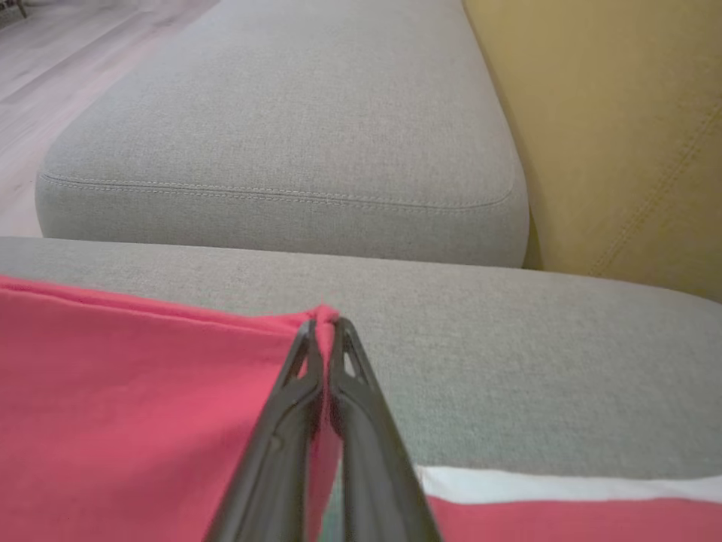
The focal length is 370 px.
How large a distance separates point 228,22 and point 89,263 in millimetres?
564

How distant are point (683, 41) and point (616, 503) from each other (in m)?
0.320

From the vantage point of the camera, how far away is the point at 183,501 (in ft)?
0.372

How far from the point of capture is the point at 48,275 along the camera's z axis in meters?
0.221

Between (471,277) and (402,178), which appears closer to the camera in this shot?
(471,277)

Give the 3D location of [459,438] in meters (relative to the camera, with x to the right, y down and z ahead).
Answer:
(0.043, 0.073, 0.161)

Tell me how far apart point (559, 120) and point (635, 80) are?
108 mm

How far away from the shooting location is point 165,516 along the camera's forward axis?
0.110 meters

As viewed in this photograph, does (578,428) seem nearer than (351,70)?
Yes

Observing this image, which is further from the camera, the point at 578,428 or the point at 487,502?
the point at 578,428

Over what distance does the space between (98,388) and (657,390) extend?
26.4 cm

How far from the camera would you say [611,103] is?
353mm

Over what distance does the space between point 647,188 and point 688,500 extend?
10.72 inches

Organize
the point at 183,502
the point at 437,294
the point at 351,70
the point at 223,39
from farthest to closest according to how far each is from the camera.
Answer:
the point at 223,39, the point at 351,70, the point at 437,294, the point at 183,502

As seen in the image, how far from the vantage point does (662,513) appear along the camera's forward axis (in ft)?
0.402

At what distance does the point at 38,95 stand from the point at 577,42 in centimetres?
171.3

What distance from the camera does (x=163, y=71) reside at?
0.482 m

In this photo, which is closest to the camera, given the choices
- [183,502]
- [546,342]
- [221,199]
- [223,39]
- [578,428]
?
[183,502]

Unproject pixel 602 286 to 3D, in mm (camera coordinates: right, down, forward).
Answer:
(166, 11, 271)

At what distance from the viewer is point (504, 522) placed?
0.397 ft

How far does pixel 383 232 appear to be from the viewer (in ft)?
1.178

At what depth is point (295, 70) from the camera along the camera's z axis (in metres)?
0.475

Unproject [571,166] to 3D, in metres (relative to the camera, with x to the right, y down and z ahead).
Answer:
(0.210, -0.104, 0.403)
